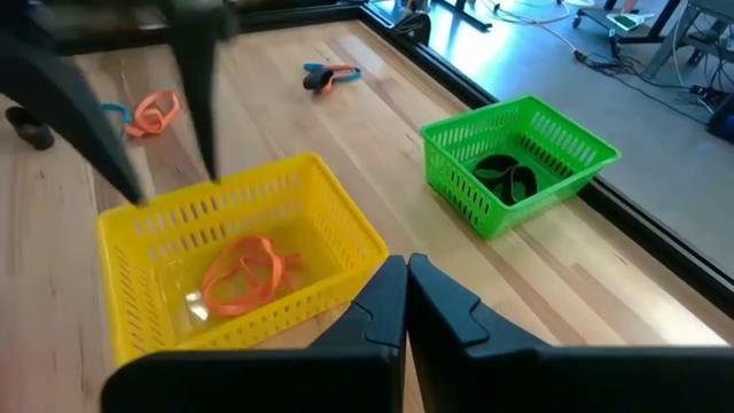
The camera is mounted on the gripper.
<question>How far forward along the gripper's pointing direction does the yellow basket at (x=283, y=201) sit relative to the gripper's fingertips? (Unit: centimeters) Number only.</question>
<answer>18.4</answer>
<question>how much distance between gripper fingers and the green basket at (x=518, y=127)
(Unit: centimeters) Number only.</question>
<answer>34.3</answer>
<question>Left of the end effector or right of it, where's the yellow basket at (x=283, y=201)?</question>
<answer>left</answer>
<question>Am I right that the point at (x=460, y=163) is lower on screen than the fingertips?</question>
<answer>no</answer>
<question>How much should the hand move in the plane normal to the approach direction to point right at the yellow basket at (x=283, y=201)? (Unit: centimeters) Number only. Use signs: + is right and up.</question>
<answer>(-8.3, -4.5)</answer>
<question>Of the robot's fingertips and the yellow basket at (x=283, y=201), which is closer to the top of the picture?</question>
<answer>the yellow basket at (x=283, y=201)</answer>
